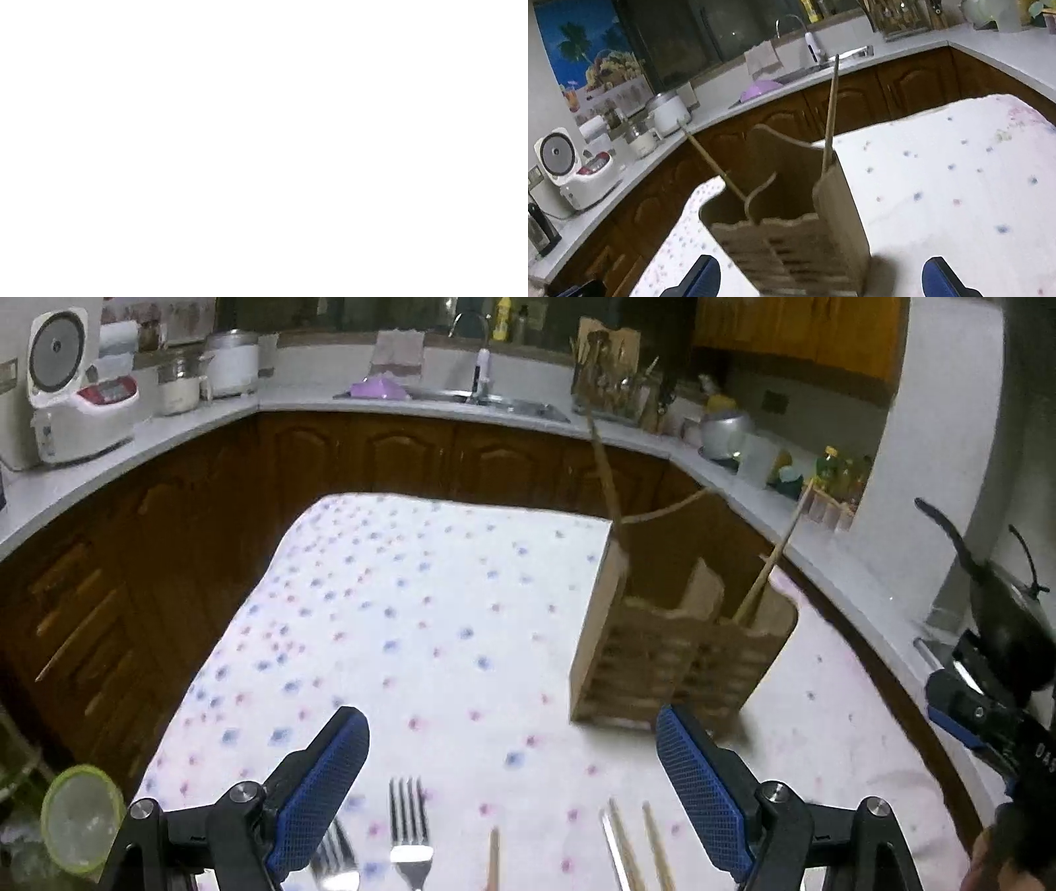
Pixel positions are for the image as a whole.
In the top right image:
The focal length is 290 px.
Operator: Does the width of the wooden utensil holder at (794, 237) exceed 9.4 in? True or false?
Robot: False.
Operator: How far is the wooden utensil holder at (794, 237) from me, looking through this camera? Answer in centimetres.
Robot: 25.6
